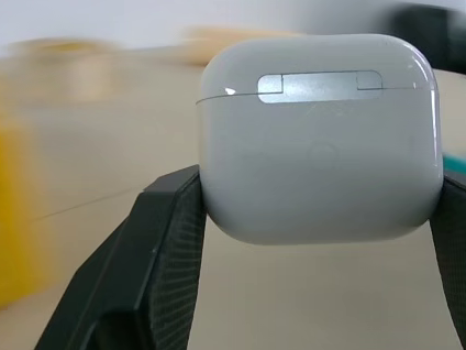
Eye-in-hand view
Camera distance of the white case? approx. 90 millimetres
I need the width of the white case. approx. 50 millimetres
